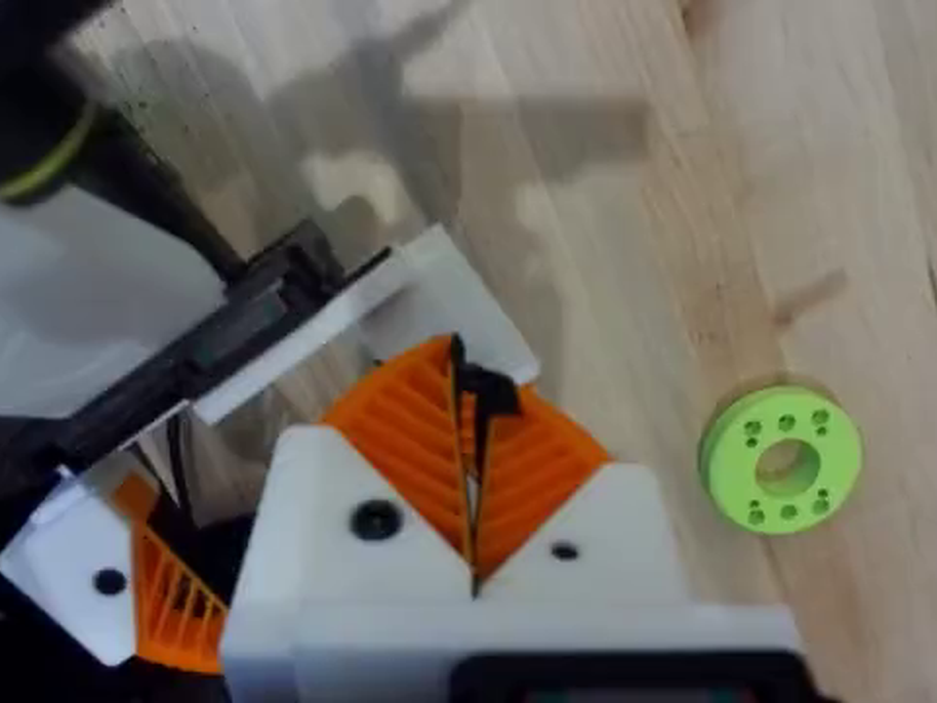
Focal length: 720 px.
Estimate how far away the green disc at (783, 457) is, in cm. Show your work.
Actual span ≈ 8.7 cm
Edge pixels: (726, 515), (836, 405)
Span in the image = √((836 - 726)² + (515 - 405)²) = 156 px
Distance from the camera = focal length · actual span / span in the image = 720 · 8.7 / 156 = 40.2 cm
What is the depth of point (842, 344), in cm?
40.6
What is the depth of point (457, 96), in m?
0.359
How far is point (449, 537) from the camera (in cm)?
14.6
